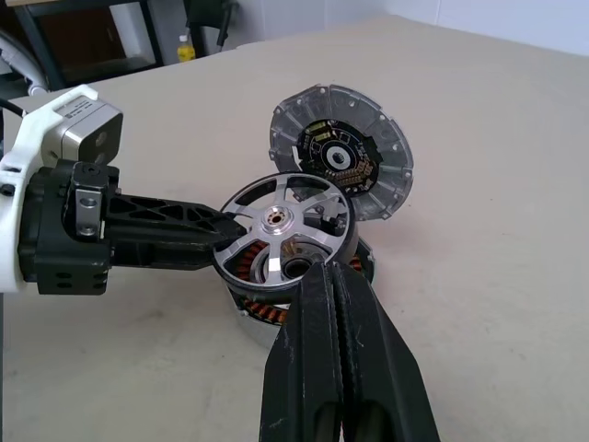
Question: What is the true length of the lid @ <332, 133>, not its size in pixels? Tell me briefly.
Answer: close to 0.090 m

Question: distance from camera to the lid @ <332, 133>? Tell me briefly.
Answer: 0.212 m from the camera.

